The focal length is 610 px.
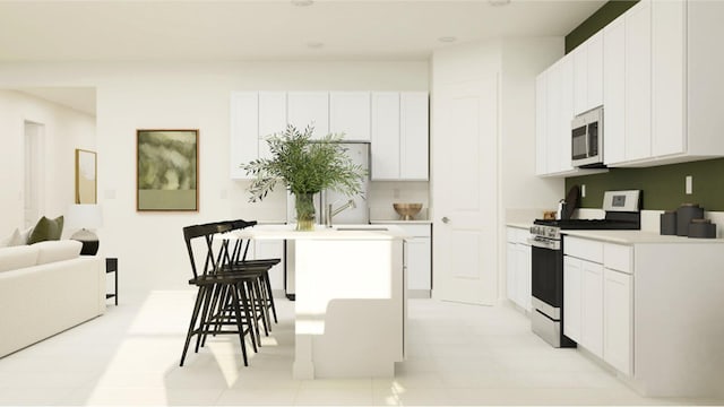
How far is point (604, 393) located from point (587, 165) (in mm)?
2108

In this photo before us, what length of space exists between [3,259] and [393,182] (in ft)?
14.0

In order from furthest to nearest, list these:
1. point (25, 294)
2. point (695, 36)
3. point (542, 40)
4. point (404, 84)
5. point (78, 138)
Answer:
1. point (78, 138)
2. point (404, 84)
3. point (542, 40)
4. point (25, 294)
5. point (695, 36)

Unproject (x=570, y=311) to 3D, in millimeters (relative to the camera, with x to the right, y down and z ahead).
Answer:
(1436, 743, 4230)

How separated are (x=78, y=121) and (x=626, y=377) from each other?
9.78 meters

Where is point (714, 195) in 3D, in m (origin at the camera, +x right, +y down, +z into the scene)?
(2.13, -0.05, 3.71)

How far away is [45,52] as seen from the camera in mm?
6988

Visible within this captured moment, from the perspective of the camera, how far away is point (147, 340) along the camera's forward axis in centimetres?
460

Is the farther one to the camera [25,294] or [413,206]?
[413,206]

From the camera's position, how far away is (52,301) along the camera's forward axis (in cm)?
470

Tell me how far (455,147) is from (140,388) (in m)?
4.18

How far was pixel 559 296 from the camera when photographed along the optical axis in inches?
171

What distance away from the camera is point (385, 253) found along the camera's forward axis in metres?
3.63

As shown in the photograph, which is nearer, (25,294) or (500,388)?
(500,388)

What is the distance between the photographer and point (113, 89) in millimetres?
7430

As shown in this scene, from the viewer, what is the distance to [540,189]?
623 cm

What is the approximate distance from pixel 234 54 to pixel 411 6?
2576 millimetres

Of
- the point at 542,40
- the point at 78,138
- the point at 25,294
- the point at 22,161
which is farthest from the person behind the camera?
the point at 78,138

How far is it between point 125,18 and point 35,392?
145 inches

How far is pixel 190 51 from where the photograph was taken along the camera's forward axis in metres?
6.96

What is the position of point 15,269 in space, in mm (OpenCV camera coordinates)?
(-2463, 470, 4367)

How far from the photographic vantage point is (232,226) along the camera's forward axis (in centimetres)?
438

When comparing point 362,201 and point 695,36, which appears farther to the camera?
point 362,201
